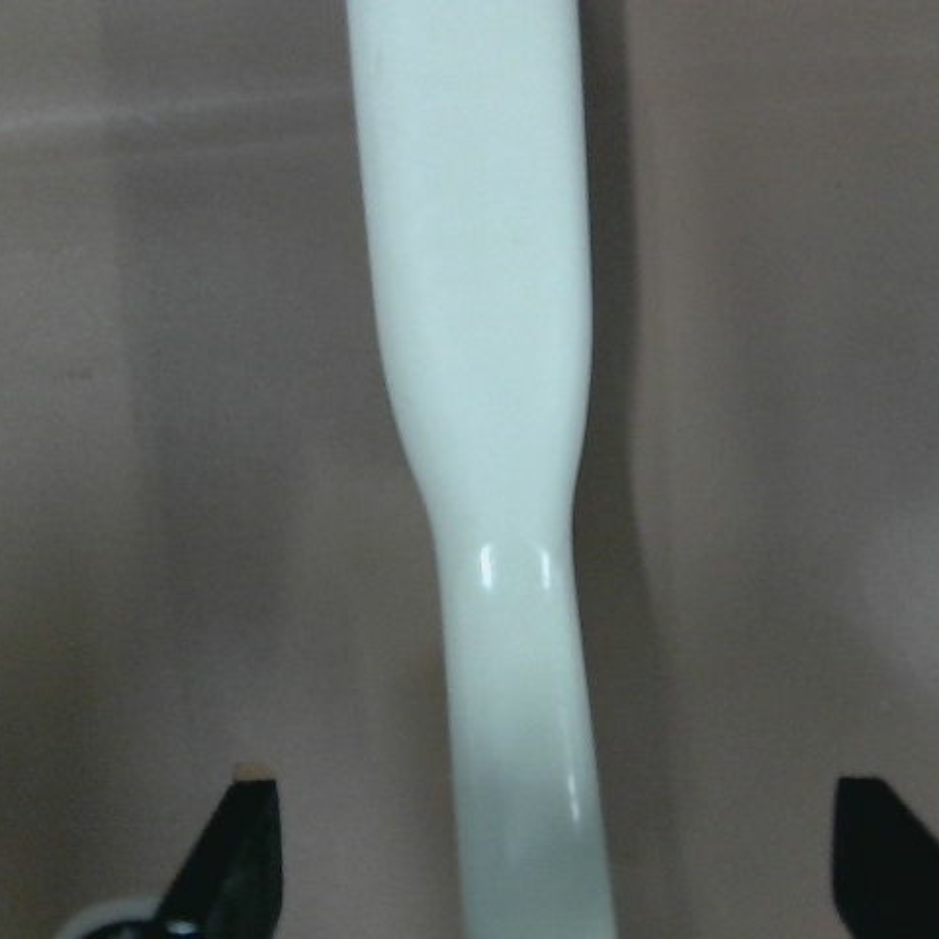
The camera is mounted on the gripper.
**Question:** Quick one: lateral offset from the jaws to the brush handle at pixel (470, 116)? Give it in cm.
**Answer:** 1.6 centimetres to the left

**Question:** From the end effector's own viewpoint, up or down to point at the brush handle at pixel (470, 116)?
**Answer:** Up

